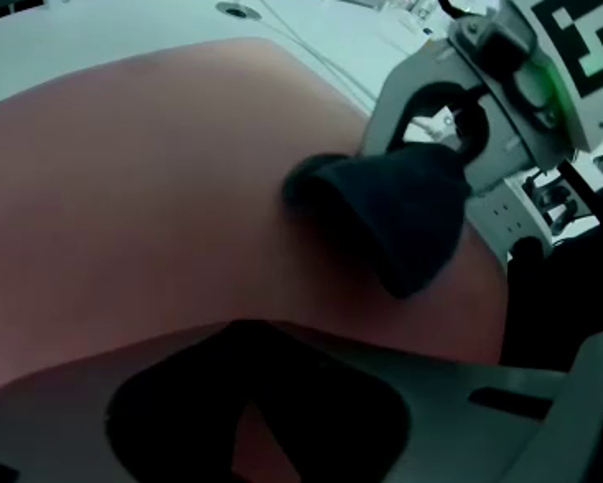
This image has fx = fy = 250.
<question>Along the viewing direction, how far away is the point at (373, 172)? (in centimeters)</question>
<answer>Around 10.8 cm.</answer>
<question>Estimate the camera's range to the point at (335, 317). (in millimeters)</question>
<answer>Roughly 128 mm from the viewpoint.</answer>
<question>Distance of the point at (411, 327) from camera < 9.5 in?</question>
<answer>yes</answer>
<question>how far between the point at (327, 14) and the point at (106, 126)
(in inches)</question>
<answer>Best guess: 20.6 in.</answer>
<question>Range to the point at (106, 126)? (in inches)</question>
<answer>It's roughly 4.1 in from the lens.</answer>
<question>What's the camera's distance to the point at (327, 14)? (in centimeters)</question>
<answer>I'd say 39.4 cm.</answer>
